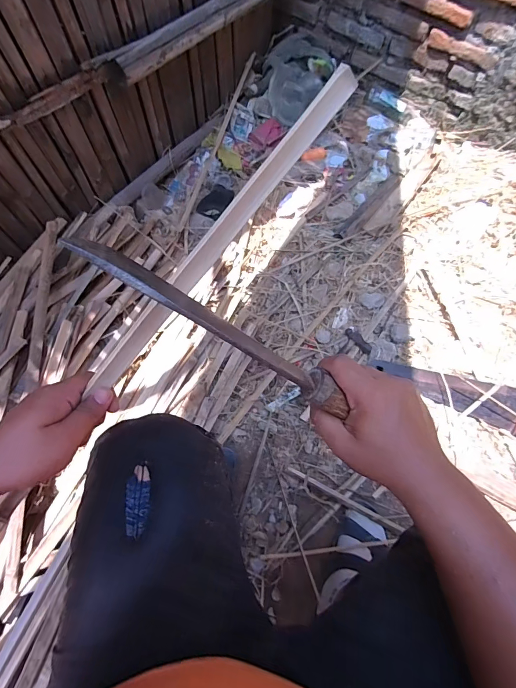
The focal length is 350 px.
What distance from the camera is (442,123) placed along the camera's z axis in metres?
1.178

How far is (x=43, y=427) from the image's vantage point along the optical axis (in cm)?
30.0

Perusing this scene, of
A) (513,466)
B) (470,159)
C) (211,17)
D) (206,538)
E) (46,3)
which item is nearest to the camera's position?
(206,538)

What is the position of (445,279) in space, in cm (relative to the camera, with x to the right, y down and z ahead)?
(49.7, -17.0, 93.9)

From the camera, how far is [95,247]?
0.801ft

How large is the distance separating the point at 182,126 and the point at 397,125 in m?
0.714

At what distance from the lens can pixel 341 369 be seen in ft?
0.988

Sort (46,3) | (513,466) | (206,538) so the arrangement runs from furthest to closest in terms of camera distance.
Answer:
(513,466)
(46,3)
(206,538)

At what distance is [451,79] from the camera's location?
109.0cm

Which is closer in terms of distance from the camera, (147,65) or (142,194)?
(147,65)

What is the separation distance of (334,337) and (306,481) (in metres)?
0.346

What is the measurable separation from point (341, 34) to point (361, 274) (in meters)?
0.879

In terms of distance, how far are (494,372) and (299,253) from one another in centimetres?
57.5

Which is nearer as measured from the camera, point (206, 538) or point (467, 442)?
point (206, 538)

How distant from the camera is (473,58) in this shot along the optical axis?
102.9cm

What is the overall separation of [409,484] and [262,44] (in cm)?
144.6

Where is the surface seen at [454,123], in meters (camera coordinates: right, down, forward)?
(0.645, -0.721, 1.161)

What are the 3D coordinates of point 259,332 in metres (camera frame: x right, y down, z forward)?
(0.004, -0.029, 0.904)

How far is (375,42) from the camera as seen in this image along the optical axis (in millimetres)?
1143

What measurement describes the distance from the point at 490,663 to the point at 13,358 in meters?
0.837

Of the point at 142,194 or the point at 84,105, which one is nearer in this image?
the point at 84,105

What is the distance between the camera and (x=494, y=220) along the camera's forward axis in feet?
3.348

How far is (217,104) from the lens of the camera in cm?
115.8
